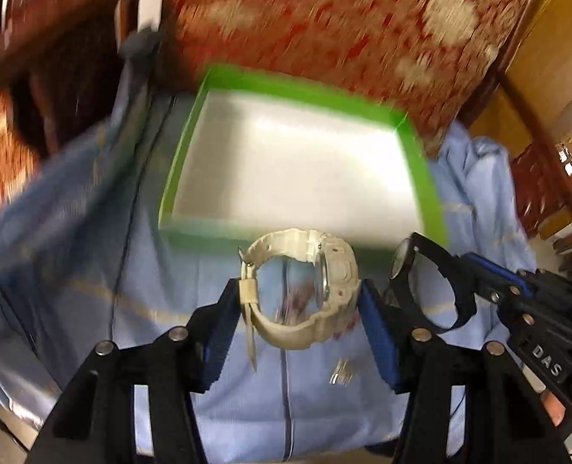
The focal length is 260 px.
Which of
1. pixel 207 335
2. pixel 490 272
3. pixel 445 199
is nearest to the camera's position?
pixel 207 335

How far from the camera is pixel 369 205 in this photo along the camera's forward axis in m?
0.326

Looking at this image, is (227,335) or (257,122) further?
(257,122)

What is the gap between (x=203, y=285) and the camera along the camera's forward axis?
0.780 feet

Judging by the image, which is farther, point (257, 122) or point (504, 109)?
point (504, 109)

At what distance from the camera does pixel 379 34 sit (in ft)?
0.706

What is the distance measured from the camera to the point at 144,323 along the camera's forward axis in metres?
0.204

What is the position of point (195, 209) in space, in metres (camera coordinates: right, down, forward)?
(-0.095, -0.023, 0.264)

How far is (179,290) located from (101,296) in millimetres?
78

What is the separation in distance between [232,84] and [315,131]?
0.445 feet

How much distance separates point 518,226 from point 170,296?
502mm

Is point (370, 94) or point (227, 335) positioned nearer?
point (227, 335)

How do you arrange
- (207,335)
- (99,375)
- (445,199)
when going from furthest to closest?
(445,199) > (207,335) > (99,375)

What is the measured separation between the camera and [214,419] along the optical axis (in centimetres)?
18.1

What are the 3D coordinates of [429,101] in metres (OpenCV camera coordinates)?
(0.194, -0.175, 0.287)

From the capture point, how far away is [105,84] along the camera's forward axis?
0.675 feet

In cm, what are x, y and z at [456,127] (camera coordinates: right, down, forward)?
(34.3, -20.8, 41.9)

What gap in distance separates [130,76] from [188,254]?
215mm

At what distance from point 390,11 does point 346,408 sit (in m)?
0.410

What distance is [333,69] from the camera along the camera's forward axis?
26.5 centimetres

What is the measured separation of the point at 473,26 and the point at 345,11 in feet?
0.536

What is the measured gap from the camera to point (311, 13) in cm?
20.4

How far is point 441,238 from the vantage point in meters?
0.254
